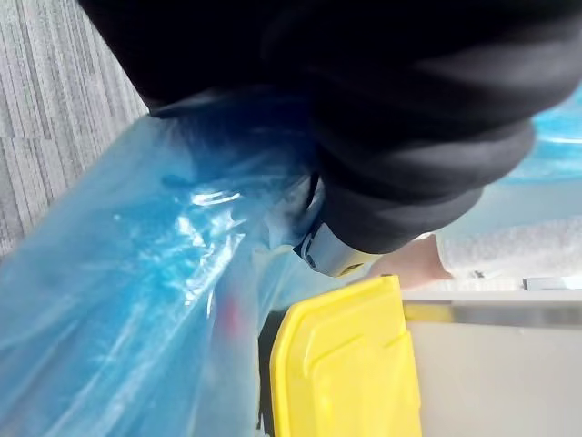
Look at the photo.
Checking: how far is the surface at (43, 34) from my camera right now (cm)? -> The camera is 52.4 centimetres from the surface at (43, 34).
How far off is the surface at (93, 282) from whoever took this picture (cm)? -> About 9.1 centimetres from the camera.
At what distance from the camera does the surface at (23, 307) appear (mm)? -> Around 91 millimetres.
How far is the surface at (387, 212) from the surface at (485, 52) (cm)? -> Estimated: 3.6 centimetres.
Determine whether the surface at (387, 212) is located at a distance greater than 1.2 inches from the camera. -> Yes
